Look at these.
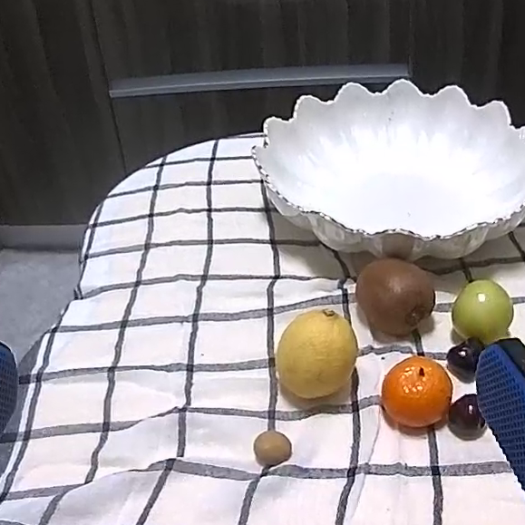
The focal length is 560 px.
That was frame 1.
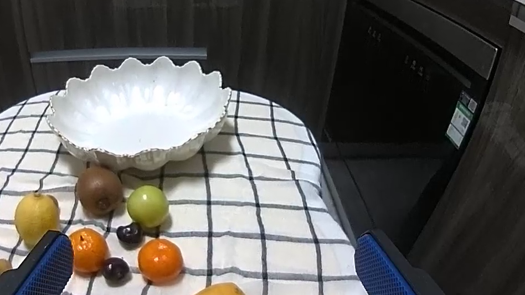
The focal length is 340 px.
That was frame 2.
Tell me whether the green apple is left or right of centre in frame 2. Left.
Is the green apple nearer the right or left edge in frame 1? Right.
